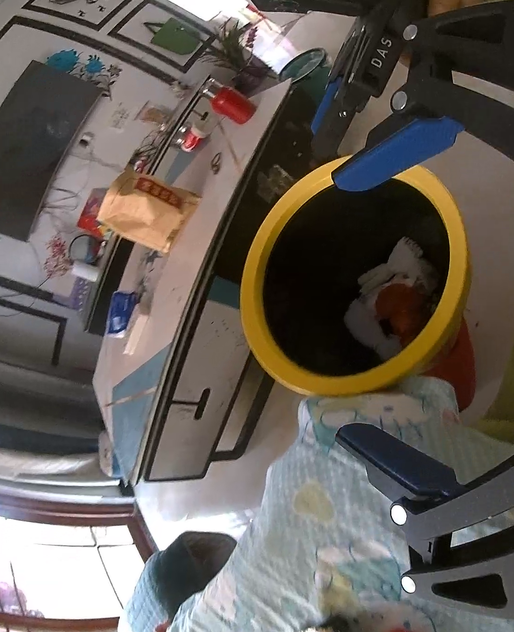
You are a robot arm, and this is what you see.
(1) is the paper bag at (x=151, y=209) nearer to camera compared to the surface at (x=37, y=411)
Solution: Yes
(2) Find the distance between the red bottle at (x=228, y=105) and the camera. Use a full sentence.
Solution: From the lens, the red bottle at (x=228, y=105) is about 67.5 cm away.
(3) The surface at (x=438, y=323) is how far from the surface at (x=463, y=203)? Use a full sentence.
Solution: The estimated distance from the surface at (x=438, y=323) to the surface at (x=463, y=203) is 68.8 cm.
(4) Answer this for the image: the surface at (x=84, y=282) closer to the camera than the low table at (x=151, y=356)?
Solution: No
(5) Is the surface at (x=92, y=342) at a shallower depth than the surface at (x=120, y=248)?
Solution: No
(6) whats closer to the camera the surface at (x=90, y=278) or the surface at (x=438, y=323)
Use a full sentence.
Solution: Between the surface at (x=90, y=278) and the surface at (x=438, y=323), the one closer to the camera is the surface at (x=438, y=323).
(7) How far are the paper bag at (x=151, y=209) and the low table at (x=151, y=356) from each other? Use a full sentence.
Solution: The straight-line distance between the paper bag at (x=151, y=209) and the low table at (x=151, y=356) is 39.6 cm.
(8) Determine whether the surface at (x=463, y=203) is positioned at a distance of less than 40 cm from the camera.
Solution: No
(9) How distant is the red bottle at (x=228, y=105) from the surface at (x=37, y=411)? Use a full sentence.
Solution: distance from the surface at (x=37, y=411) to the red bottle at (x=228, y=105) is roughly 220.6 cm
